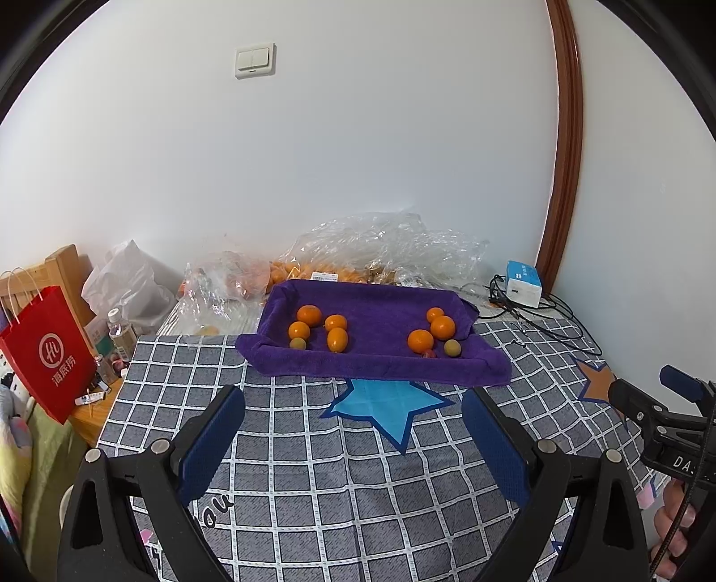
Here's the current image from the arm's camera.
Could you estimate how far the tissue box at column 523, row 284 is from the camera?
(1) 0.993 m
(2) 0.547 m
2
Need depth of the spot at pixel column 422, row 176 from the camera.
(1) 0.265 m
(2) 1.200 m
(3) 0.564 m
3
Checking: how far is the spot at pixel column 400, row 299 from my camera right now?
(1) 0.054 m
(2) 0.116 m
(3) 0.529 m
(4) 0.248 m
3
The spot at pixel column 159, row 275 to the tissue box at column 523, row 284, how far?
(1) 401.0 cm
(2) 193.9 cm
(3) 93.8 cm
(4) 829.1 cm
3
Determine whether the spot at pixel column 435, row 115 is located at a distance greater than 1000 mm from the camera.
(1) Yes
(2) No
2
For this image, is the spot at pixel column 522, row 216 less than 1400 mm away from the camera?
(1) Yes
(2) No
1
